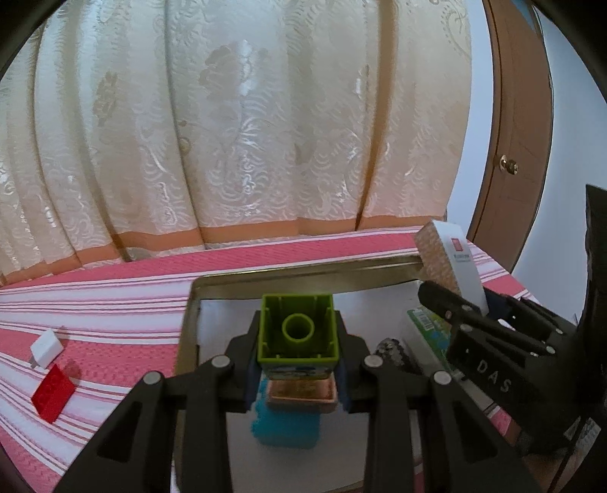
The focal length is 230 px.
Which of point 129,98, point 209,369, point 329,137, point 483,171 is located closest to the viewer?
point 209,369

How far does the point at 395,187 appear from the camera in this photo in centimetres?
37.5

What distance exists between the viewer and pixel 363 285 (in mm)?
266

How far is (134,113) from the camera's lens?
19.1 cm

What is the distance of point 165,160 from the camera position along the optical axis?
0.246 metres

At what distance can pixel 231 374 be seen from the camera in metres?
0.074

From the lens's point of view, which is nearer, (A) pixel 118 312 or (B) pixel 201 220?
(A) pixel 118 312

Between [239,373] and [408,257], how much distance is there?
245 mm

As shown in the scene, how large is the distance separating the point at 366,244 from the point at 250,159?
9.04 inches

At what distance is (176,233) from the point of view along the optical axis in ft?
1.038

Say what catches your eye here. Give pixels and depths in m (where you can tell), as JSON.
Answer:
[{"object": "striped cloth", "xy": [114, 303], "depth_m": 0.232}, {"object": "tin tray", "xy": [304, 271], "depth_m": 0.240}, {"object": "red brick", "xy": [53, 393]}]

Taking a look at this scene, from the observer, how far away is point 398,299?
257mm

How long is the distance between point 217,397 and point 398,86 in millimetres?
393

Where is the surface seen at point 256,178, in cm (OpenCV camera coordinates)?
(-5.6, -11.3, 30.7)

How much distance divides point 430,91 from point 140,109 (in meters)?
0.433

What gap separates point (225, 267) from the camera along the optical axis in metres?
0.311

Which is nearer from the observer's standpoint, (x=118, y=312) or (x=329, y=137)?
(x=118, y=312)

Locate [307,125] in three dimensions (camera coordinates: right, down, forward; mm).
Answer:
(14, -192, 293)
